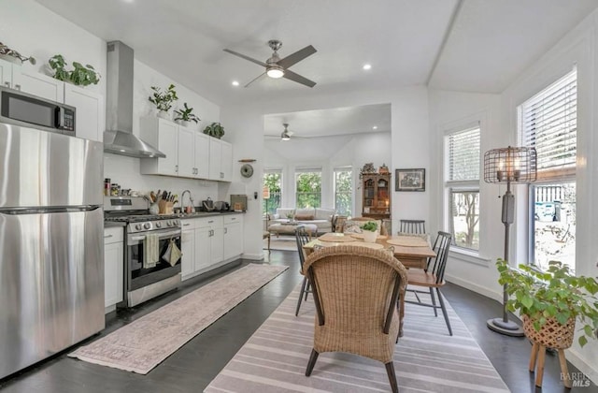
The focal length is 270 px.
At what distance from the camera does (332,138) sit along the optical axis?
838 centimetres

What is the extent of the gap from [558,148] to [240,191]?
462cm

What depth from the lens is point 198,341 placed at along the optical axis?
228 centimetres

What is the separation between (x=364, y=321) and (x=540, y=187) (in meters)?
2.44

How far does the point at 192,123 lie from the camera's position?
4801 mm

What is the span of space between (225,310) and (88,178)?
1.79 m

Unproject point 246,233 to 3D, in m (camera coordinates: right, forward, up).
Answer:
(-1.05, 5.35, -0.74)

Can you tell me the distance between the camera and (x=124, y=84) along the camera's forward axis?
3375 mm

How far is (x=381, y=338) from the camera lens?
163 centimetres

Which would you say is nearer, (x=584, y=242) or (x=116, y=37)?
(x=584, y=242)

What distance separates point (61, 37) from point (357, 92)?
13.2ft

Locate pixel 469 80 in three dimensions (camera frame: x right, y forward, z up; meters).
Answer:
(2.16, 3.40, 1.46)

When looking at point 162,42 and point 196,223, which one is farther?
point 196,223

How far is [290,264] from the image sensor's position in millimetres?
4965

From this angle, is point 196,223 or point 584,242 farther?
point 196,223

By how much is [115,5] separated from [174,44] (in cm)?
71

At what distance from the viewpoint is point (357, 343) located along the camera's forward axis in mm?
1665

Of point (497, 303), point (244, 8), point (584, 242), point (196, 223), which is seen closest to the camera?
point (584, 242)

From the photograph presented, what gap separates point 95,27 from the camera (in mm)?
2990

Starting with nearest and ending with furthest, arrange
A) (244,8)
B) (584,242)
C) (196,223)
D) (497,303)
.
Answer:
(584,242)
(244,8)
(497,303)
(196,223)

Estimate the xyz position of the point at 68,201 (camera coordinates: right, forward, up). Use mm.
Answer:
(-1796, 2092, -40)

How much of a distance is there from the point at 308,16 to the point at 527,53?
6.99 ft

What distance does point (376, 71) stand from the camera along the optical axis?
397 cm
